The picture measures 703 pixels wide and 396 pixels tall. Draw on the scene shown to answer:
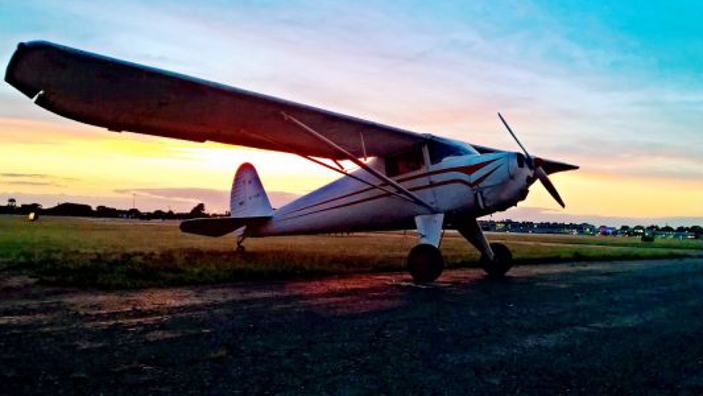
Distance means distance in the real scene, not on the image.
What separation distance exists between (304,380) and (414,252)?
249 inches

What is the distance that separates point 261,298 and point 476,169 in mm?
4936

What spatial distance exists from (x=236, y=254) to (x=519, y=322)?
10.7 metres

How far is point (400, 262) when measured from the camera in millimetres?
13950

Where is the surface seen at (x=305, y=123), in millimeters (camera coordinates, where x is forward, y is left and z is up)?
(9518, 913, 1485)

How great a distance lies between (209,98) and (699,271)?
567 inches

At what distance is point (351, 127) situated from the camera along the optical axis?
9.80 metres

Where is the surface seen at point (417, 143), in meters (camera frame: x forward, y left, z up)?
(10.29, -1.44, 1.19)

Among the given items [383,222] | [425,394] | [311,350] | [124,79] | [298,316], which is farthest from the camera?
[383,222]

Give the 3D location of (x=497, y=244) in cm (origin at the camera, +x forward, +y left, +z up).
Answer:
(1092, -339, -108)

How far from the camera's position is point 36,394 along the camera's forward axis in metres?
2.62

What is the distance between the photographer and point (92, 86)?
6888mm

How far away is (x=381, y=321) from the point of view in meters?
4.94

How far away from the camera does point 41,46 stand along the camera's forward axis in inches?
230

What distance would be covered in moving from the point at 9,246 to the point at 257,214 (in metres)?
7.19

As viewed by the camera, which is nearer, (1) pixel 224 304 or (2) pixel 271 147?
(1) pixel 224 304

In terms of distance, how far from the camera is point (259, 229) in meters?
14.2

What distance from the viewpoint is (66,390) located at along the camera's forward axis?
8.86 feet

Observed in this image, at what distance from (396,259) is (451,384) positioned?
472 inches

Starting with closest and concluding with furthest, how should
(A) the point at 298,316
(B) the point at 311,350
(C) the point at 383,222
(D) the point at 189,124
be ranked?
(B) the point at 311,350
(A) the point at 298,316
(D) the point at 189,124
(C) the point at 383,222

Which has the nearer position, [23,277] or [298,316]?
[298,316]

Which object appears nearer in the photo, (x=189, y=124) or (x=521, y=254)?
(x=189, y=124)

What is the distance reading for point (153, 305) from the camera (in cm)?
586
